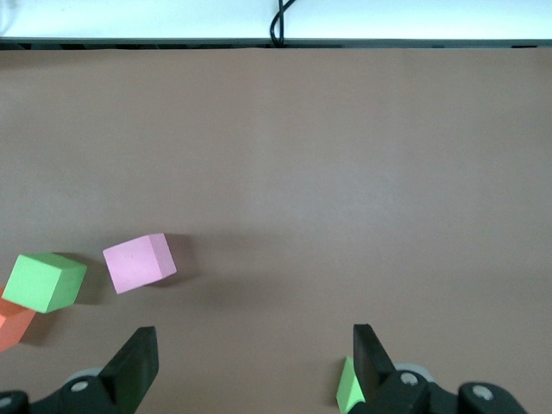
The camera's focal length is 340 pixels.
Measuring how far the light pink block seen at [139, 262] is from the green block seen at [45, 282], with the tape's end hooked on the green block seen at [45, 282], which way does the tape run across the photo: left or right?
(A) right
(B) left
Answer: A
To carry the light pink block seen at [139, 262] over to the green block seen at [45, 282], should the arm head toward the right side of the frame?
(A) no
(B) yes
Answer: A
